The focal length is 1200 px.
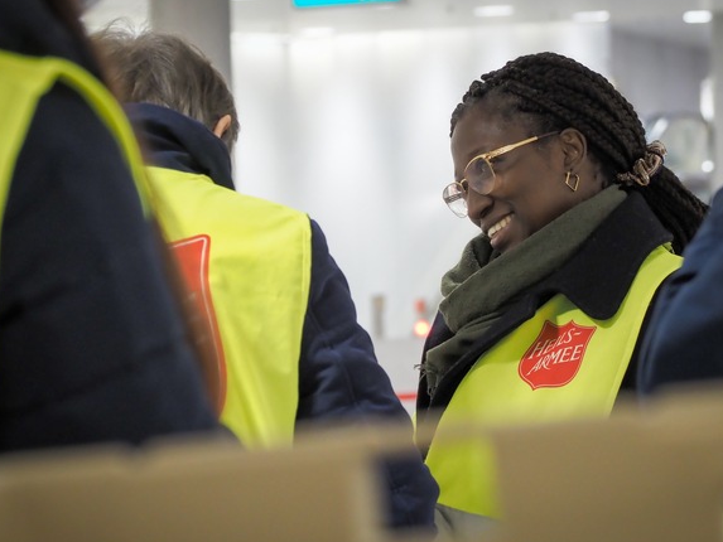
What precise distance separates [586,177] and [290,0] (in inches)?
374

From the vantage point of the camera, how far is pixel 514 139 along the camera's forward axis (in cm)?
265

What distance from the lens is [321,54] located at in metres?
14.5

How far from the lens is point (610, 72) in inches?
595

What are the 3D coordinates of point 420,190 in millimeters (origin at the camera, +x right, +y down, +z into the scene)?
(720, -973, 14600)

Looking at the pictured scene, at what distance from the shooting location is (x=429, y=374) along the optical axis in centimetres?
256

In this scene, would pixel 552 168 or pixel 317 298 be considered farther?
pixel 552 168

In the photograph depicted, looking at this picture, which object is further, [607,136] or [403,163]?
[403,163]

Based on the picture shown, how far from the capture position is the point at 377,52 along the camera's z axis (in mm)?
14481

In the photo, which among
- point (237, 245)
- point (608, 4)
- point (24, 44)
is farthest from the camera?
point (608, 4)

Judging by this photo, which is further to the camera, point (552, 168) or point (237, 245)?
point (552, 168)

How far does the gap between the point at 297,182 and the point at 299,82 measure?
1.20m

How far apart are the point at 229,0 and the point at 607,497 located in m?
8.68

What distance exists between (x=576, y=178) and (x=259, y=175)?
12.0 metres

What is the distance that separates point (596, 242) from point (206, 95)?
2.70ft

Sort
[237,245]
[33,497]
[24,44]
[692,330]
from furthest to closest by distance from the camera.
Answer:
[237,245], [692,330], [24,44], [33,497]

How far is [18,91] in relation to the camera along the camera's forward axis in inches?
27.6

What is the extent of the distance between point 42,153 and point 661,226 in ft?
6.38

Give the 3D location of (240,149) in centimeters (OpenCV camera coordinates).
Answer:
(-145, -145, 1437)

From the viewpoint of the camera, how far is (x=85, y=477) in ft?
1.28

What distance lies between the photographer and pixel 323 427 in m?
1.87

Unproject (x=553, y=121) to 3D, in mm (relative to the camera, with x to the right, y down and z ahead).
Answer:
(422, -329, 2644)

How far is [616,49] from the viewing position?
15.0 metres
